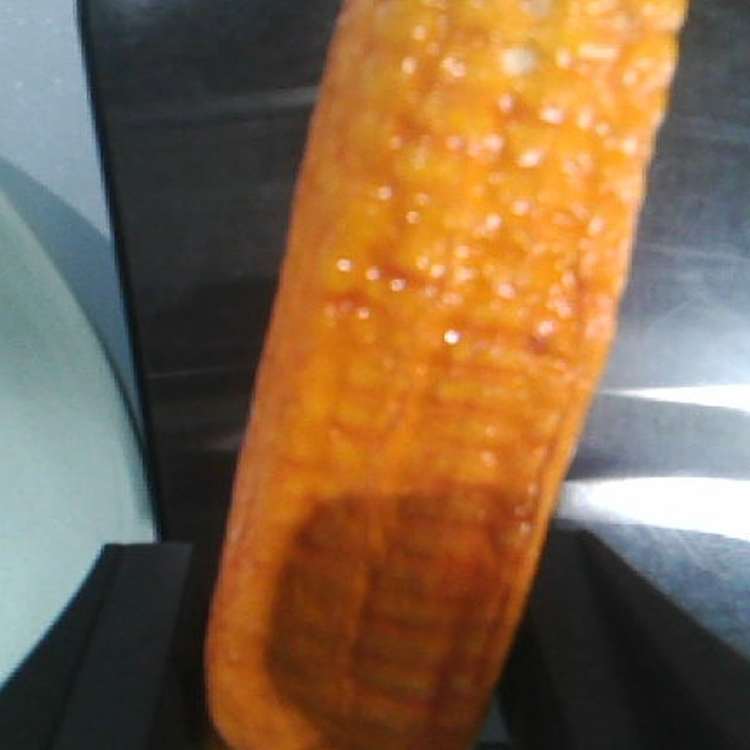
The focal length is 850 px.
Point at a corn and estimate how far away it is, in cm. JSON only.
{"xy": [488, 117], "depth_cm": 8.1}
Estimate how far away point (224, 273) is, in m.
0.131
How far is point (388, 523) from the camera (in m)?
0.087
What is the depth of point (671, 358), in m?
0.125
